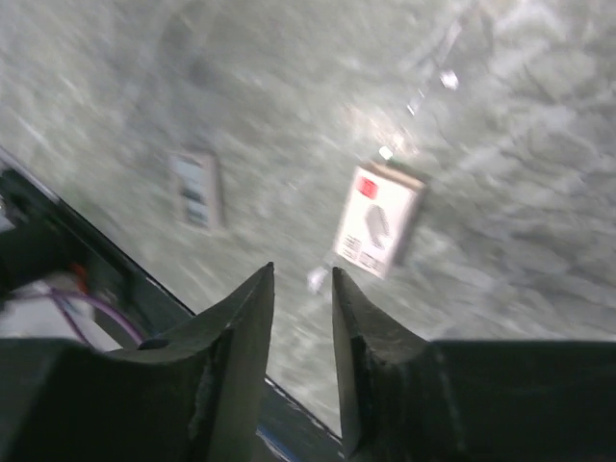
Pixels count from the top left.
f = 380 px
**Identify whichever of the staples seen at 196,189 and the spot at 396,255 lies farther from the camera.**
staples seen at 196,189

**Identify whichever of the box seen at 377,220 and the spot at 309,291 lies farther from the camera.**
spot at 309,291

**Identify whichever of the spot at 570,226 and the spot at 314,148 lies farther from the camera.**
spot at 314,148

**Identify whichever of the spot at 95,154 and the spot at 361,313 lies farther from the camera.**
spot at 95,154

